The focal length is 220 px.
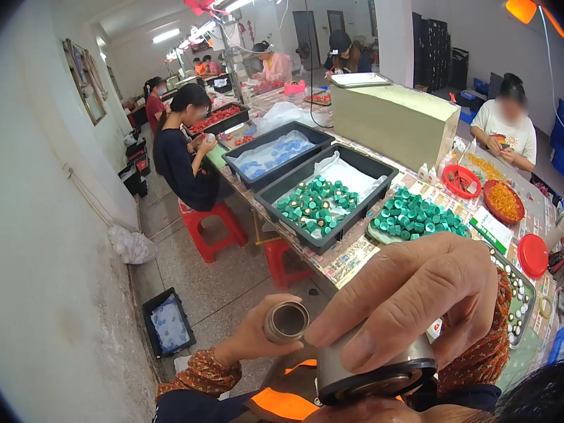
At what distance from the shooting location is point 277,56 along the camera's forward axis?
2.331 metres

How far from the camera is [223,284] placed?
1.486 m

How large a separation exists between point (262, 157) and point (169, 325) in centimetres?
127.4

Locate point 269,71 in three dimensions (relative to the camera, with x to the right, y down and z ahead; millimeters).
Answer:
(-175, -1858, 2452)

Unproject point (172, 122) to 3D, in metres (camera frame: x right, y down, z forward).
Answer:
(-0.588, -0.477, 0.985)

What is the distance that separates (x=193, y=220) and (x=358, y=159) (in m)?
1.068

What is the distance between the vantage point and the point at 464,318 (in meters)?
0.083

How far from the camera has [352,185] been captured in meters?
0.808

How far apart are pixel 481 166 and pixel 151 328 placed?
7.575 feet

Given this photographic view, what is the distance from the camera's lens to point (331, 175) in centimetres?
86.0

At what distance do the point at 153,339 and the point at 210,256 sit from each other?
0.801 meters

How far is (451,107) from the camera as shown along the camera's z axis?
646 millimetres

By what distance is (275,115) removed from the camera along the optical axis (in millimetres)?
1061

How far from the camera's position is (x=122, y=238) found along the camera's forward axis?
1441 mm

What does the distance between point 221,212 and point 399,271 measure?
142.8 cm

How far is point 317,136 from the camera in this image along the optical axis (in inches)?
44.08

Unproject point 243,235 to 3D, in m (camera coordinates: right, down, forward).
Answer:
(-0.299, 0.188, 1.663)
